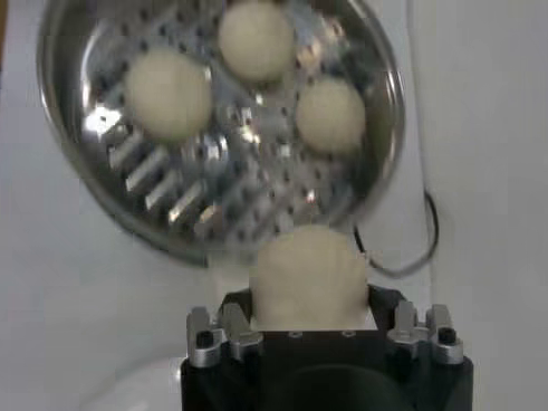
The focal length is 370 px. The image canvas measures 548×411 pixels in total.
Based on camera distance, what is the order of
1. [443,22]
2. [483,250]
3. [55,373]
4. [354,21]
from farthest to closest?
[443,22] > [483,250] > [55,373] > [354,21]

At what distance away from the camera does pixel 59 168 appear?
0.46m

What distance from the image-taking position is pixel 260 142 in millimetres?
374

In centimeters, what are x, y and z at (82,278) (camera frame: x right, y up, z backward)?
(-22.3, -8.5, -43.9)

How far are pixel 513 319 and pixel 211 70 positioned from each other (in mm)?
462

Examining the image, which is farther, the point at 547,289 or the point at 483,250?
the point at 483,250

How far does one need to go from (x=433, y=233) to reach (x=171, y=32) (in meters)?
0.47

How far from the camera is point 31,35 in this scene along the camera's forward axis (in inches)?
18.99

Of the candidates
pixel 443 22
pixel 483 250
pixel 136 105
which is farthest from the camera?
pixel 443 22

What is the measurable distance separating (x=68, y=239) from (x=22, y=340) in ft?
0.38

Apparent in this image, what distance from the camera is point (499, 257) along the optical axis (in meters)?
0.46

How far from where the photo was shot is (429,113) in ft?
2.00

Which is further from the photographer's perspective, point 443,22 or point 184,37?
point 443,22

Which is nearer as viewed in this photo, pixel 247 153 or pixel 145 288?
pixel 247 153

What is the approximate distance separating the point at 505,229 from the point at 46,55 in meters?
0.51

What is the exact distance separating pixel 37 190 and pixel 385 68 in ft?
1.36

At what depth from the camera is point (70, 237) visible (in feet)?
1.46

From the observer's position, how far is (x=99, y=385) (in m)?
0.42

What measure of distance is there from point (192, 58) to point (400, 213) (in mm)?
379

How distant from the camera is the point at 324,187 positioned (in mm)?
386

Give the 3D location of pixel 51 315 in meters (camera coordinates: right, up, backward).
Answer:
(-0.249, -0.124, -0.423)

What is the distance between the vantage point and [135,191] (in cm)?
33.1

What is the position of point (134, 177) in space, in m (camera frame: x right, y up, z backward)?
(-0.123, 0.025, -0.333)
